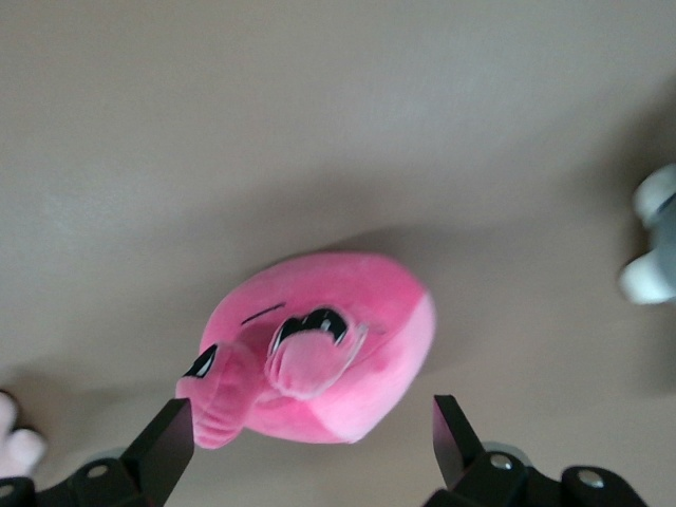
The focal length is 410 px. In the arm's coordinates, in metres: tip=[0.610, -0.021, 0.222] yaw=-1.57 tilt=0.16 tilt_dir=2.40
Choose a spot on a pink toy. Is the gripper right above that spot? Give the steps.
Pink toy: at (318, 343)
Spot straight below the gripper: (332, 336)
Offset right in the image ≈ -0.007 m
Offset up in the image ≈ -0.002 m
Image right, in the arm's axes = (cos(yaw), sin(yaw)) = (cos(-1.57), sin(-1.57)) = (0.001, -1.000)
Image up, in the arm's axes = (-sin(yaw), cos(yaw)) = (1.000, 0.001)
Move = offset right × image right + offset up × image up = -0.007 × (0.001, -1.000) + (-0.002) × (1.000, 0.001) = (-0.002, 0.007) m
Goal = tip + move = (0.610, -0.021) + (-0.002, 0.007) = (0.608, -0.014) m
Distance to move = √((-0.002)² + 0.007²) = 0.007 m
Lined up (within 0.02 m)? 0.007 < 0.02, so yes
